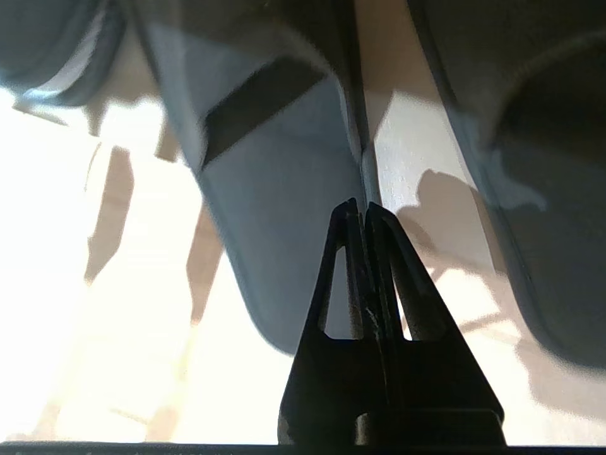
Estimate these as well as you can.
Operator: Can you tell how far the slippers near (279, 189) is from the camera in mm?
Robot: 196 mm
Operator: Which is nearer to the camera, would you say: point (146, 222) or point (259, 133)?
Robot: point (259, 133)
